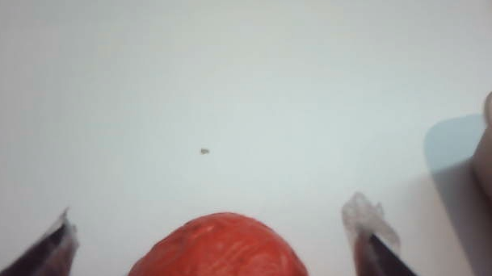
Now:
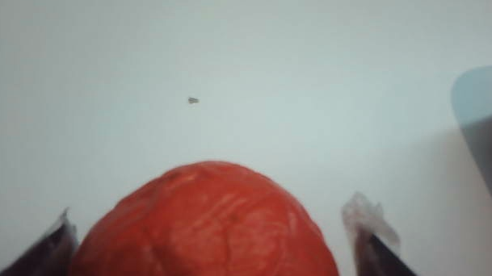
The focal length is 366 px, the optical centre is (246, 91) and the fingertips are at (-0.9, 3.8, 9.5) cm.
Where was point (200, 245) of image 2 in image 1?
out of view
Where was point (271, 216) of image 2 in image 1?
[268, 259]
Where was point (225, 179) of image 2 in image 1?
[235, 230]
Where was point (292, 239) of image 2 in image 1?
out of view
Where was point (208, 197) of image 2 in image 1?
[222, 244]
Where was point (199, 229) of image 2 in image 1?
[217, 269]
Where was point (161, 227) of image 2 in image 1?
[190, 268]
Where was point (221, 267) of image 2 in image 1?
out of view
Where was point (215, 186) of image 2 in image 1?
[227, 236]
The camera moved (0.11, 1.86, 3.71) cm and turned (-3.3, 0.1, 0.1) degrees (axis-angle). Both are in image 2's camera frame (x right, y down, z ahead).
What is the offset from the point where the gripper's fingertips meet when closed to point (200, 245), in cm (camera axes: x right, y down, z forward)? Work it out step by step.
Same point in image 1: out of view, so can't triangulate
Estimated depth ≈ 8.0 cm
Right of the camera = (x - centre x) * depth / focal length = (200 - 246) * 8.0 / 366 = -1.0 cm
Down from the camera = (y - centre y) * depth / focal length = (245 - 91) * 8.0 / 366 = 3.4 cm
From the fingertips = (right, down, depth) - fingertips = (-1.0, 3.4, 8.0) - (-0.9, 3.8, 9.5) = (-0.1, -0.4, -1.5) cm
Would the fingertips close on that exact spot? maybe
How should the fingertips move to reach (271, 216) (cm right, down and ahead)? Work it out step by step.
Same point in image 1: (268, 259)
Lens distortion: small
Without the rotation = (268, 259) rotated by (3.3, -0.1, -0.1) degrees = (267, 234)
Disparity in y = 234 - 216 = 18 px
Pixels from centre = 234 - 91 = 143 px
Depth = (focal length * move down - pixels from centre * move ahead) / disparity = (366 * 1.86 - 143 * 3.71) / 18 = (680.76 - 530.53) / 18 = 150.23 / 18 = 8.3 cm
Right of the camera = (x - centre x) * depth / focal length = (271 - 246) * 8.3 / 366 = 0.6 cm
Down from the camera = (y - centre y) * depth / focal length = (216 - 91) * 8.3 / 366 = 2.8 cm
From the fingertips = (right, down, depth) - fingertips = (0.6, 2.8, 8.3) - (-0.9, 3.8, 9.5) = (1.5, -1.0, -1.2) cm
Would the fingertips close on that exact spot? maybe
